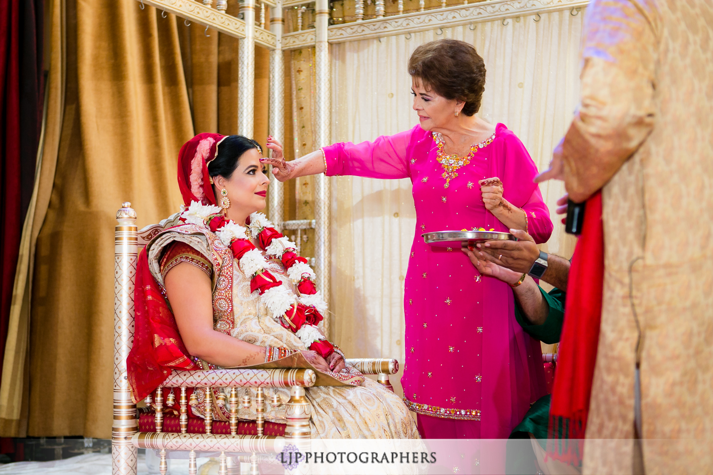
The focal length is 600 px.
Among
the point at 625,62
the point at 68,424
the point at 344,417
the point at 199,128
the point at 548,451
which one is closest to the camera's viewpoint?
the point at 625,62

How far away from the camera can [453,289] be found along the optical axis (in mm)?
2455

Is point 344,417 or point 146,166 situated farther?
point 146,166

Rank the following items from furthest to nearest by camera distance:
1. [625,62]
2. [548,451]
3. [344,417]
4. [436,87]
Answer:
[436,87]
[344,417]
[548,451]
[625,62]

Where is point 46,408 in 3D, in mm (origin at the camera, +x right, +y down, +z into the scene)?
(-1695, 938, 3297)

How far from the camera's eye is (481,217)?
8.03 ft

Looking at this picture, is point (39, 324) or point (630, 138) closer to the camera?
point (630, 138)

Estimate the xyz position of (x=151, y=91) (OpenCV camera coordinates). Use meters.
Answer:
(-1.27, -0.90, 3.72)

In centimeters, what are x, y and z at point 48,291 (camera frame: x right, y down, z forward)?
(-174, 30, 340)

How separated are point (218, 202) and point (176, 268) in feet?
1.56

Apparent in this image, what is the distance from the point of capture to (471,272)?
2.43m

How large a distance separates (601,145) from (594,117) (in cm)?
6

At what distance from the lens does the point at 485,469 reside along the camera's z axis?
233 cm

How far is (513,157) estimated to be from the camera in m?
2.45

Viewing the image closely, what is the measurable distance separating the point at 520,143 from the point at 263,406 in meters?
1.45

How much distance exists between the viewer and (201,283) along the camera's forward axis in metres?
2.10

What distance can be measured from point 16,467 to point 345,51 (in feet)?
9.73

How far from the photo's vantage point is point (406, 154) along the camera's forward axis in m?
2.88

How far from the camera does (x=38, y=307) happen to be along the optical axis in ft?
11.1

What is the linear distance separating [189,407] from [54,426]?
1669mm

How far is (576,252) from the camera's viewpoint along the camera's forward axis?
4.65 ft

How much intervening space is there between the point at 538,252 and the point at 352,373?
88 cm

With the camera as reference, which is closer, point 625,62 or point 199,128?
point 625,62
